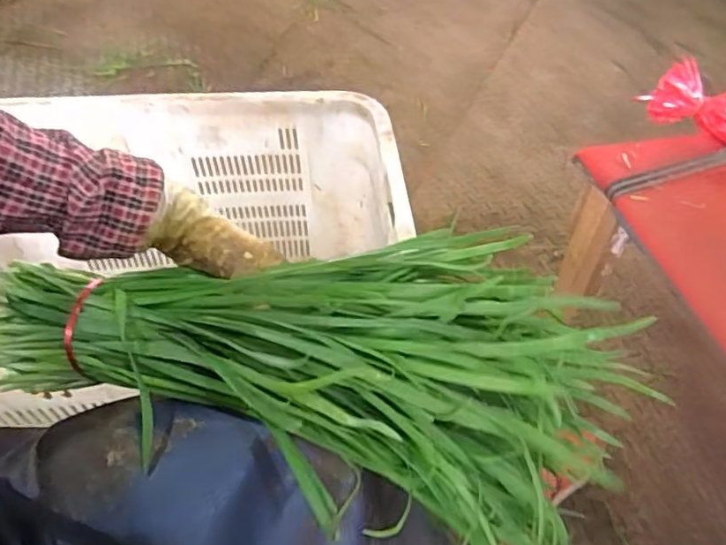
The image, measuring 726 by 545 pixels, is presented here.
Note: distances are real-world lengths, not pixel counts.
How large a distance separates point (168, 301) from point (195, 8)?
5.637 ft

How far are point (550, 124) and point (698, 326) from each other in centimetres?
70.9

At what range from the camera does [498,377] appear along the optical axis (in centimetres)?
35.6

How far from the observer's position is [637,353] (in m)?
1.019

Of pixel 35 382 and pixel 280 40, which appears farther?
pixel 280 40

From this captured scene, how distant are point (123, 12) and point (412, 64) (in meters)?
0.950

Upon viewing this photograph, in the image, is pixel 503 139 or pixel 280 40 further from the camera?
pixel 280 40

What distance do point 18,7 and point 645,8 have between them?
2.157m

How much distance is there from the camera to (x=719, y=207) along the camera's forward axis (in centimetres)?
71.6

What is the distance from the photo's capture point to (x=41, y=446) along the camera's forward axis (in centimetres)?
43.9

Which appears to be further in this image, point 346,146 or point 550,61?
point 550,61

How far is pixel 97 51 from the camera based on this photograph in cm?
165.6

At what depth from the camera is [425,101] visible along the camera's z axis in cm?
154.9

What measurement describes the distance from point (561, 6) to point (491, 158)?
0.967 meters

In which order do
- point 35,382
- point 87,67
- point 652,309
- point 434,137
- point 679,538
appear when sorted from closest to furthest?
1. point 35,382
2. point 679,538
3. point 652,309
4. point 434,137
5. point 87,67

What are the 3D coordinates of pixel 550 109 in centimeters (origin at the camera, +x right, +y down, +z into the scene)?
(54.2, -47.0, 157.8)

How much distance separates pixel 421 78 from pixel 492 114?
24.7 centimetres

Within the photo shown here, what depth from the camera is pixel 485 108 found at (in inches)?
61.03

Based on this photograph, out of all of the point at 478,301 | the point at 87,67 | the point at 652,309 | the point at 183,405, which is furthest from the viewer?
the point at 87,67

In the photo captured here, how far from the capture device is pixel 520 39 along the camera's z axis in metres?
1.829

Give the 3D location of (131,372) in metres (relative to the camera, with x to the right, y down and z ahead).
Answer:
(-0.174, 0.077, 0.446)

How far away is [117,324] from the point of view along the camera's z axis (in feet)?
1.438

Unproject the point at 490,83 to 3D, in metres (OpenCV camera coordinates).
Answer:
(0.382, -0.560, 1.648)
